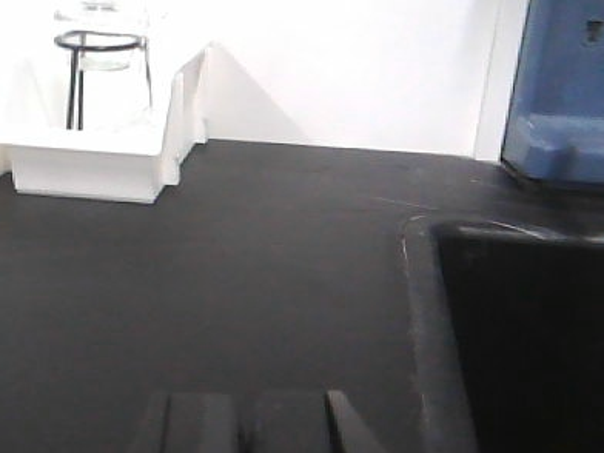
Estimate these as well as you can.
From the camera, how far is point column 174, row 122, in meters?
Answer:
0.71
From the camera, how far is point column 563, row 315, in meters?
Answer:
0.68
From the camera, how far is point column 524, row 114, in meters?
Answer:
0.81
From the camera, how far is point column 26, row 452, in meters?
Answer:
0.37
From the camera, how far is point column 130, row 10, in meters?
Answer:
0.70
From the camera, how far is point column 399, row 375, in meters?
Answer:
0.45
